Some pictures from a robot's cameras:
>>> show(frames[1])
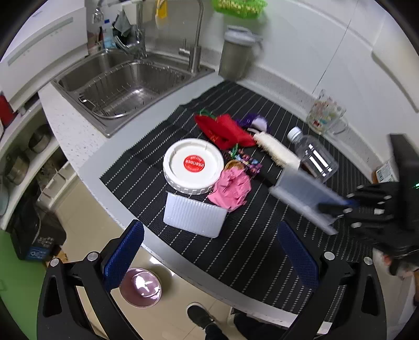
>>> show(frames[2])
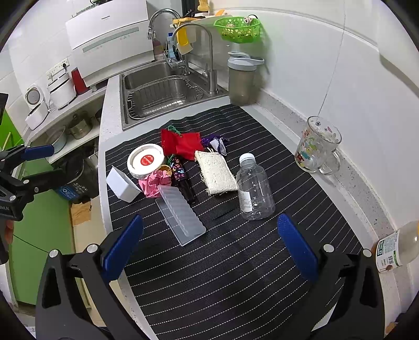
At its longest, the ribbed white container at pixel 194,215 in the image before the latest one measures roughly 0.07 metres.
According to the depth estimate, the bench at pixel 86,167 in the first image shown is 0.23 metres from the camera.
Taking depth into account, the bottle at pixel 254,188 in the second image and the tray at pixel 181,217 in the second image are 0.13 metres apart.
